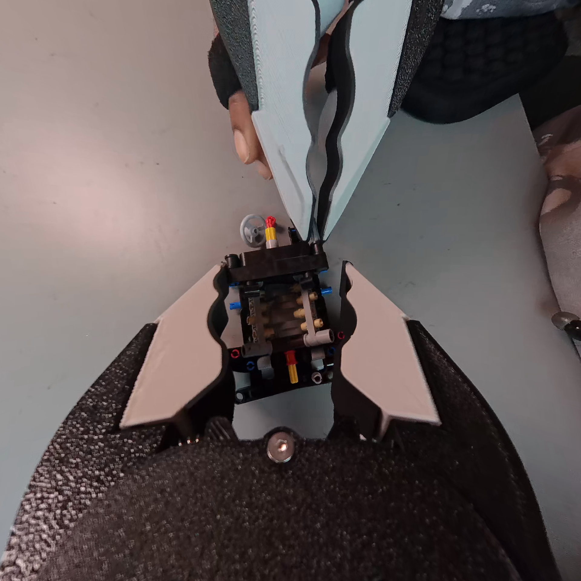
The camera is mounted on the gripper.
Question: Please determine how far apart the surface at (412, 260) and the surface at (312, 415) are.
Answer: ~13.3cm

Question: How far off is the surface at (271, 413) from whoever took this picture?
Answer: I'd say 16.2cm.

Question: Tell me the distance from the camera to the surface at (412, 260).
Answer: Close to 18.3cm.

